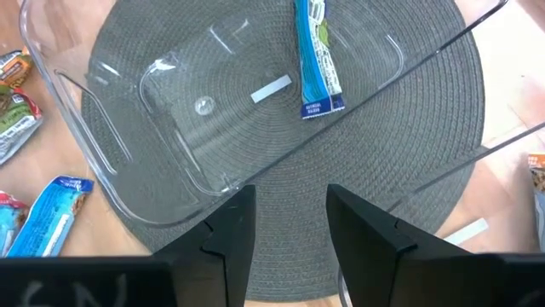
**Question:** Can you tell if the point at 479,59 is closer to the camera than the point at 345,244? Yes or no?
**Answer:** no

**Question:** What is the depth value of the point at 512,34?
**Answer:** The image puts the point at 512,34 at a depth of 10.1 inches.

**Question:** Work out how far the point at 461,14 is from the camera's viewpoint.
**Answer:** From the lens, the point at 461,14 is about 10.3 inches away.

**Question:** The point at 243,256 and the point at 140,194: which one is nearer to the camera?
**Answer:** Of the point at 243,256 and the point at 140,194, the lower depth value goes to the point at 243,256.

**Question:** How far from the camera would you say the point at 394,95 is?
**Answer:** The z-distance from the camera to the point at 394,95 is 9.9 inches.

